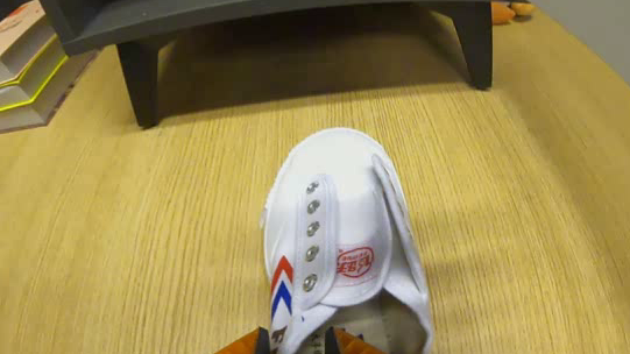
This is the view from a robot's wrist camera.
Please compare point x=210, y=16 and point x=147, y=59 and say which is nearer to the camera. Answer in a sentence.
The closer one is point x=210, y=16.
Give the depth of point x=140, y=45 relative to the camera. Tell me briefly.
Roughly 24 centimeters from the viewpoint.
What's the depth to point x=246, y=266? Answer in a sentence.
Its depth is about 20 centimeters.
